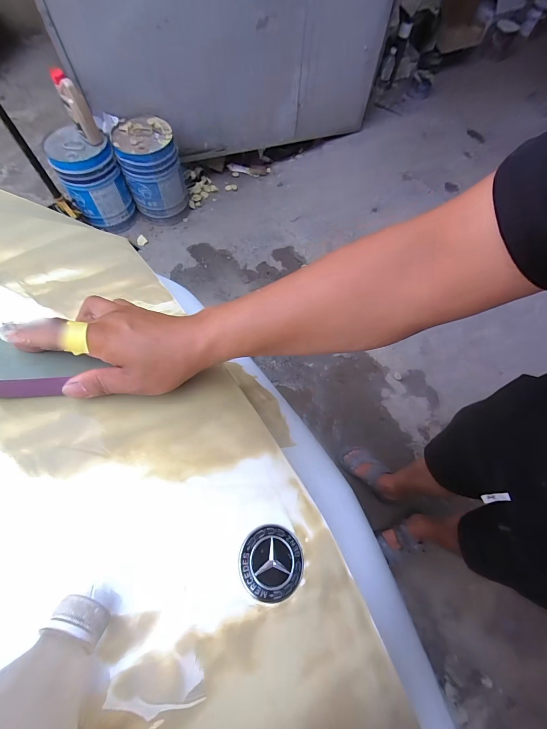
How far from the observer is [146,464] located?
251 mm

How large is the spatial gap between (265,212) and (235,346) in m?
1.587

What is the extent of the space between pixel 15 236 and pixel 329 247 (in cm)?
138.7

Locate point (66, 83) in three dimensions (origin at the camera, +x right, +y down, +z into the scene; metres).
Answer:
(-0.733, -0.985, 1.123)

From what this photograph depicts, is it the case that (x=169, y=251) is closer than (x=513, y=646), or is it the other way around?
(x=513, y=646)

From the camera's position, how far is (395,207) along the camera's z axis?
157.9cm

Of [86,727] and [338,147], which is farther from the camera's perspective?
[338,147]

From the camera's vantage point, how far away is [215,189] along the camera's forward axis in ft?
5.641

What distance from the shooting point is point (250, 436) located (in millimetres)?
299

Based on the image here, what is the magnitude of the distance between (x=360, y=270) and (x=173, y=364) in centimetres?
16.9

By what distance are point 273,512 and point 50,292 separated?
1.106 feet

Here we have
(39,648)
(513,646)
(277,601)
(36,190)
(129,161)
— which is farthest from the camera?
(36,190)

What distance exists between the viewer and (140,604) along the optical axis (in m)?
0.200

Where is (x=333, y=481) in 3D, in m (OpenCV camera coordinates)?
(0.086, 0.170, 0.418)

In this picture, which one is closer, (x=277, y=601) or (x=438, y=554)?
(x=277, y=601)

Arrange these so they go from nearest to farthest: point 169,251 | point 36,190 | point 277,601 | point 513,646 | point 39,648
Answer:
point 39,648 → point 277,601 → point 513,646 → point 169,251 → point 36,190

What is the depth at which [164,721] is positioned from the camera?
0.172 meters

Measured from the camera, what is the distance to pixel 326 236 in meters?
1.559

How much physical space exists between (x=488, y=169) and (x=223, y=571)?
228.4cm

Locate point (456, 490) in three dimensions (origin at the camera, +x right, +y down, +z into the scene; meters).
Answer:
(0.445, 0.310, 0.708)

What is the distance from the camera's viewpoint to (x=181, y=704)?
17.7 centimetres

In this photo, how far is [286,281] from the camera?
268mm

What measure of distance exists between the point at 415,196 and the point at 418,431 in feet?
4.031
